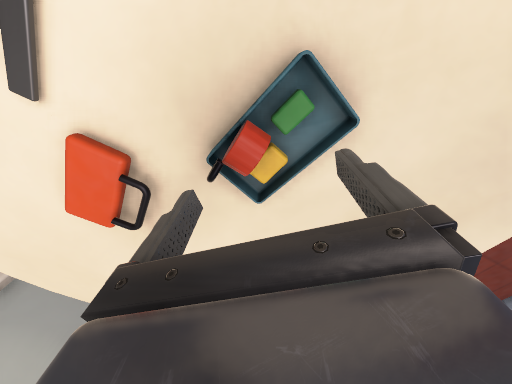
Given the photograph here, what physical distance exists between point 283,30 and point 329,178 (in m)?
0.171

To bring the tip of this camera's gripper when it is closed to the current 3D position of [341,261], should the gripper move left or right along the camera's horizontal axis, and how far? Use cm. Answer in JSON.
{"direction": "right", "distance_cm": 1.8}

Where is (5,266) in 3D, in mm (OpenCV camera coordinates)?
(-498, 148, 396)

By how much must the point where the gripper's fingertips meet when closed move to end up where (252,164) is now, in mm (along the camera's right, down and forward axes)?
(-9, -20, 43)

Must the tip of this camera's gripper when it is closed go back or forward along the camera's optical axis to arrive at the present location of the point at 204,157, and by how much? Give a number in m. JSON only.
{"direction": "forward", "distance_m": 0.101}

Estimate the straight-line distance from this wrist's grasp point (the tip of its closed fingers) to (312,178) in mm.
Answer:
131

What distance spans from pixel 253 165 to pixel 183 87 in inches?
4.56

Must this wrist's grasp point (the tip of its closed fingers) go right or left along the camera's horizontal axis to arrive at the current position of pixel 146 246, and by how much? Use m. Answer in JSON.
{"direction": "left", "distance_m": 0.066}

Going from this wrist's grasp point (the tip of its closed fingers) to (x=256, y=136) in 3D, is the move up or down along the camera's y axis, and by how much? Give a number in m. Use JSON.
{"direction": "up", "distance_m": 0.047}

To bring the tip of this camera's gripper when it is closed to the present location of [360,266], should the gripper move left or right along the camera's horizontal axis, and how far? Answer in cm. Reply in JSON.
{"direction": "right", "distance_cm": 2.1}

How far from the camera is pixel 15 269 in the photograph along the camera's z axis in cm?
40.0

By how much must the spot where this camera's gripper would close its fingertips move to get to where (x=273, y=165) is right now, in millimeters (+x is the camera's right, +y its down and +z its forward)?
(15, -24, 80)

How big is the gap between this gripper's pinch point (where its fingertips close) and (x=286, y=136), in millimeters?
103

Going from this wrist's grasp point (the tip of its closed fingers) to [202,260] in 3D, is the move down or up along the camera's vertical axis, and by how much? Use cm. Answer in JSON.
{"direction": "down", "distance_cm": 3.2}

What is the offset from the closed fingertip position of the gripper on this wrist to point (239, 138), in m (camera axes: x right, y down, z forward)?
(-0.021, -0.043, 0.033)

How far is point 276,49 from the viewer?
19.4 centimetres

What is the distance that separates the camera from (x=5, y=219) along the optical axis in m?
0.329

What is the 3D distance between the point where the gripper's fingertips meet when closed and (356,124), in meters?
0.124

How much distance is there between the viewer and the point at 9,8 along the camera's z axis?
178mm

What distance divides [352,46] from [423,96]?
3.74 inches
